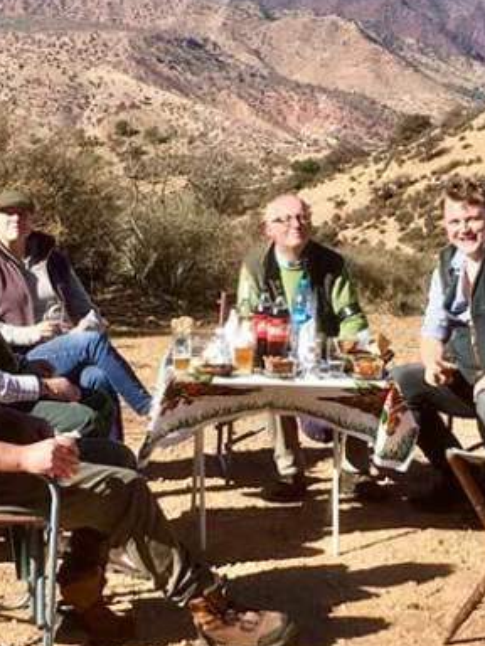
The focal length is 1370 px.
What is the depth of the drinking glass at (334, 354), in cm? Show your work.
Edges: (333, 337), (333, 377)
Real size: about 16.0 cm
Apparent size = 377 - 337 = 40 px
Depth = focal length * real size / apparent size = 1370 * 16.0 / 40 = 548.0 cm
